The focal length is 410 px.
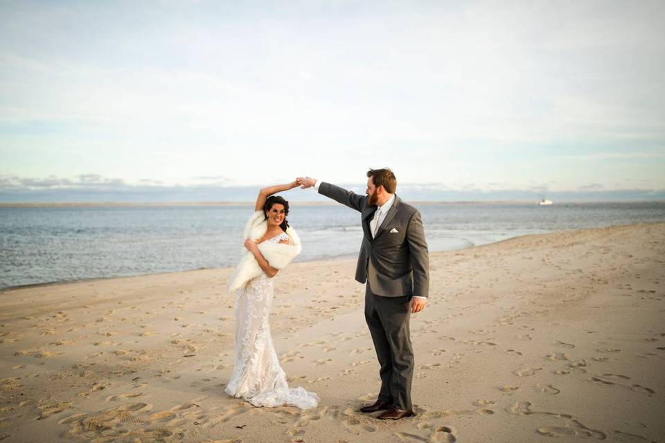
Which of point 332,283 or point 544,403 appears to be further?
point 332,283

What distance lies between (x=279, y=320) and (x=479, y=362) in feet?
13.2

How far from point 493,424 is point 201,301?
302 inches

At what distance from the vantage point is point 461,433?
3.68 metres

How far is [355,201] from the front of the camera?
4.48 m

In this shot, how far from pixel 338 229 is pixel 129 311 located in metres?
35.9

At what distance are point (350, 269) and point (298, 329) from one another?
750cm

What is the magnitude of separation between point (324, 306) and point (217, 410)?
508 cm

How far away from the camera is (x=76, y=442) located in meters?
3.60

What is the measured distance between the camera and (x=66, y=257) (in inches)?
826

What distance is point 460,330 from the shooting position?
22.8 ft

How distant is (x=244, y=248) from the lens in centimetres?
457

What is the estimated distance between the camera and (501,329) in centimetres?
695

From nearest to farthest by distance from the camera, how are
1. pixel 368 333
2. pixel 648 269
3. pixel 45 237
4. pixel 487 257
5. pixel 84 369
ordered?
1. pixel 84 369
2. pixel 368 333
3. pixel 648 269
4. pixel 487 257
5. pixel 45 237

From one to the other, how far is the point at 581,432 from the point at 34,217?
3664 inches

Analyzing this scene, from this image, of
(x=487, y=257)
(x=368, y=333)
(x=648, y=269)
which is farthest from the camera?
(x=487, y=257)

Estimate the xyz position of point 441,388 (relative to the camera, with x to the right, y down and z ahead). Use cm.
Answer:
(124, 191, 467)

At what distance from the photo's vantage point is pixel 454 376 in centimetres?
500

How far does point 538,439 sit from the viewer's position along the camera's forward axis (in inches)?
140

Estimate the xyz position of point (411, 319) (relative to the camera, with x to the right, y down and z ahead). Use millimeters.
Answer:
(1497, 1866, 7805)

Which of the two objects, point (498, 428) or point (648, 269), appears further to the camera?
point (648, 269)

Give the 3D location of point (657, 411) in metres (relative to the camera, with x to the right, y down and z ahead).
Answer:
(3.16, 1.85, 3.98)

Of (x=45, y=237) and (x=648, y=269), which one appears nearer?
(x=648, y=269)
